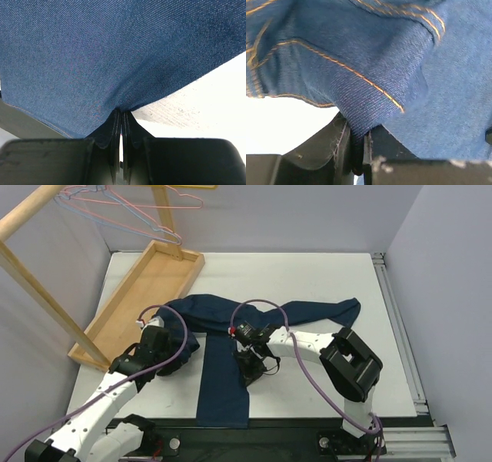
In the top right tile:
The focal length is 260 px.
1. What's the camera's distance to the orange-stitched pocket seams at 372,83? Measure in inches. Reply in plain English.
The z-distance from the camera to the orange-stitched pocket seams at 372,83 is 4.7 in.
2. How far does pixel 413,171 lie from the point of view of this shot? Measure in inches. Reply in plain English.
Pixel 413,171 appears at a camera distance of 1.3 in.
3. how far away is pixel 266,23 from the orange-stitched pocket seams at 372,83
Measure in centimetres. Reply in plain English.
The 3D distance between the orange-stitched pocket seams at 372,83 and pixel 266,23 comes to 7.7 cm.
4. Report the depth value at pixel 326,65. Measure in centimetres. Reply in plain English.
The distance between the lens and pixel 326,65 is 13.2 cm.
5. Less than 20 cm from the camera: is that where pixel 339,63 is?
Yes
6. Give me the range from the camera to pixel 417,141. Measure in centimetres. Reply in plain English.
The camera sees pixel 417,141 at a depth of 26.6 cm.
